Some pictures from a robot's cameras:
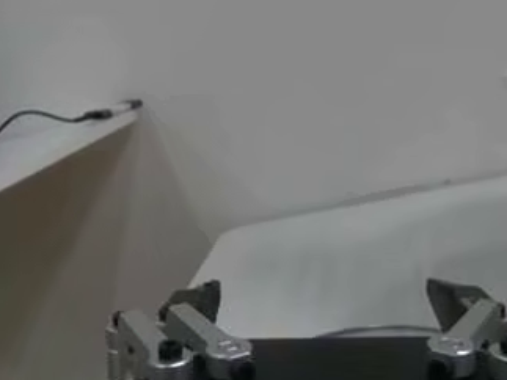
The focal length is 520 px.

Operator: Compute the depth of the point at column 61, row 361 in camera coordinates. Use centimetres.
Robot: 101.5 cm.
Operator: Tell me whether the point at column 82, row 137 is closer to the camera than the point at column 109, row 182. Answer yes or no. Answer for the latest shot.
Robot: yes
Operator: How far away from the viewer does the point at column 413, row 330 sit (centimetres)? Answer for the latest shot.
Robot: 44.4 cm.
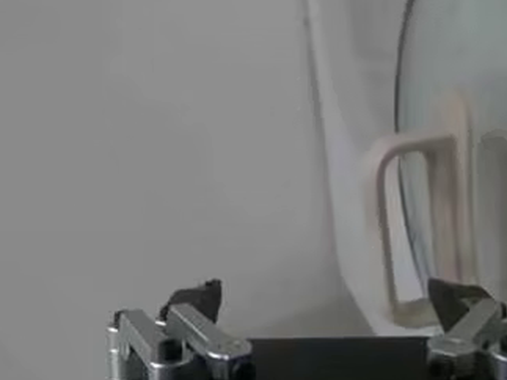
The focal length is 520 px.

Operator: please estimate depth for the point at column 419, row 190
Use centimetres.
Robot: Looks like 36.2 cm.
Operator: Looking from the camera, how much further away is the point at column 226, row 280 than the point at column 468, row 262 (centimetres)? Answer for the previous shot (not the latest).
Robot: 14.2 cm more distance.
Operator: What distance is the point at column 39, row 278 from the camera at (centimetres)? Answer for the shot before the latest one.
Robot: 95.7 cm, roughly.
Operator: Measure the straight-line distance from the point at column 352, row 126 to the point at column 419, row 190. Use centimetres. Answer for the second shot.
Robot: That's roughly 18.3 cm.
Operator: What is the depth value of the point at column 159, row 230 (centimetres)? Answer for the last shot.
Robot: About 72.4 cm from the camera.
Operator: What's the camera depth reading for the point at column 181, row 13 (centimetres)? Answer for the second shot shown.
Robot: 66.0 cm from the camera.
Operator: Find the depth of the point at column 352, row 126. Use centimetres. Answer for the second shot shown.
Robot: 53.1 cm from the camera.
